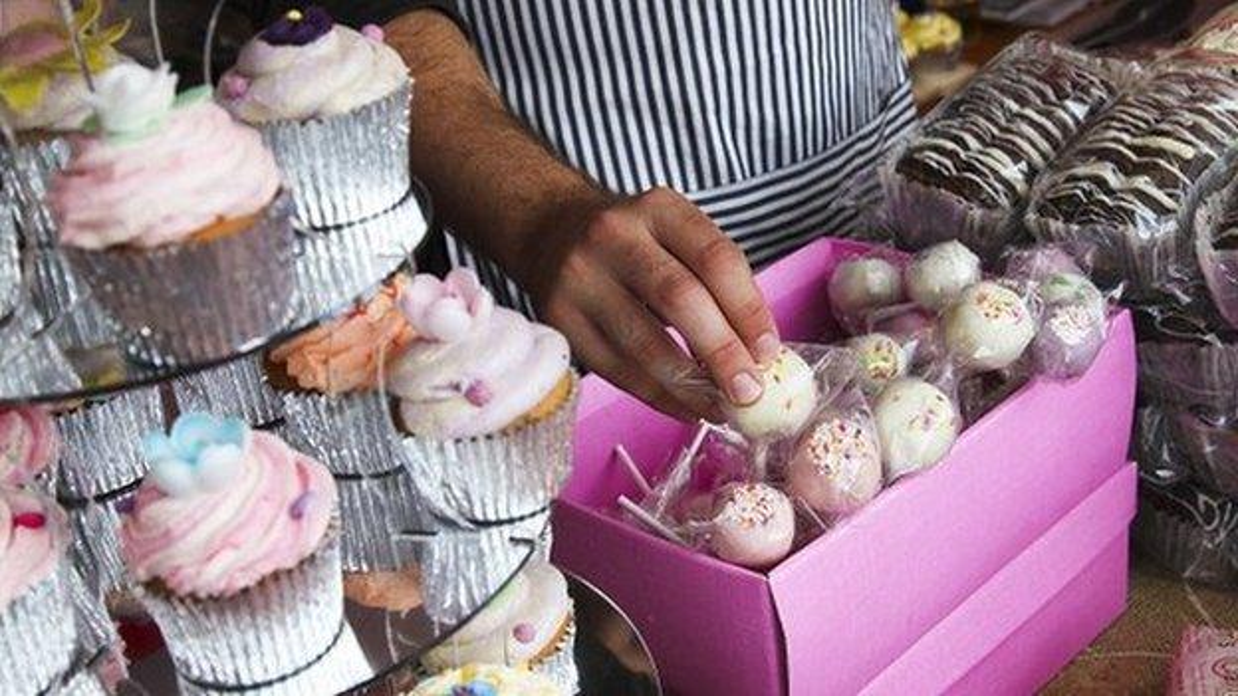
How far off is pixel (431, 348) from whoever took this picture?

About 36.0 inches.

Which is closer to the camera if you compare the pink cake pop @ (752, 526) and the clear plastic wrapper @ (992, 145)?

The pink cake pop.

Distance from camera: which is greater, the foil cupcake liner @ (199, 290) or pixel (945, 211)?

Pixel (945, 211).

Distance from camera to the white frosted cupcake @ (483, 403): does it exceed 69 inches? Yes or no?

No.

Not the pixel distance, the real one: how far is the white frosted cupcake @ (483, 403) from the pink frosted cupcake @ (175, 221)?

About 5.6 inches.

The pink frosted cupcake @ (175, 221) closer than 57 inches to the lens? Yes or no?

Yes.

